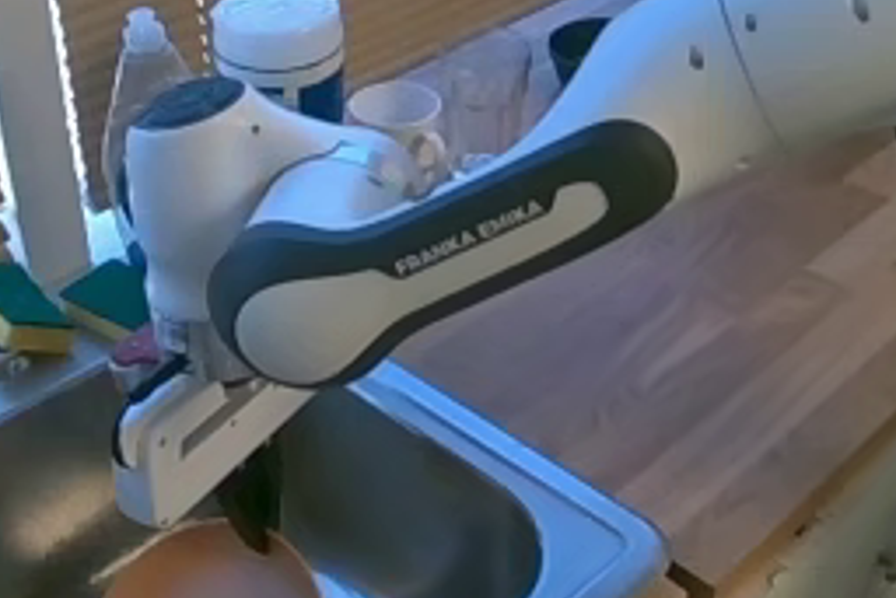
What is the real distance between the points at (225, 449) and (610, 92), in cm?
36.5
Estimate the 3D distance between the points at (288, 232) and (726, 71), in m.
0.240
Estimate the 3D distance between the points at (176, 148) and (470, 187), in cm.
18.6
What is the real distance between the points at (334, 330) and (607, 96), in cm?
18.6
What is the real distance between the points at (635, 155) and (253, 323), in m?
0.216
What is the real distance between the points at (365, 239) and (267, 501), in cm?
32.4
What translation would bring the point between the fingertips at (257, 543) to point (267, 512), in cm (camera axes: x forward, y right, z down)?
-1.8, 0.9, -2.7
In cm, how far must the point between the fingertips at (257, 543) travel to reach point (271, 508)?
3.4
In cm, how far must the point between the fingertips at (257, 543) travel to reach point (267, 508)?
3.6
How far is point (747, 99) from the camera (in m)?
0.704
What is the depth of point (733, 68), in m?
0.701
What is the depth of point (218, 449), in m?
0.895
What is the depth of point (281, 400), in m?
0.943
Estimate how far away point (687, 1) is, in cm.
72.0
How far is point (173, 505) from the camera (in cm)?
86.8
